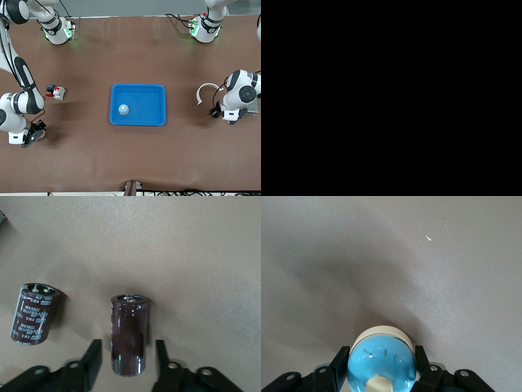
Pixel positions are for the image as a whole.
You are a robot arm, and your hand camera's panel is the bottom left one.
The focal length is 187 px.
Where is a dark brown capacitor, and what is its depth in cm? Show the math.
Pixel: (128, 335)
Opposite edges: (111, 335), (145, 335)
Apparent span = 145 − 111 = 34 px
Real span ≈ 2.7 cm
Distance from the camera = focal length × real span / apparent span = 187 × 2.7 / 34 = 14.9 cm
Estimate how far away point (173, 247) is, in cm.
15.4
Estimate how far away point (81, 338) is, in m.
0.18
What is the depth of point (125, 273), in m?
0.16
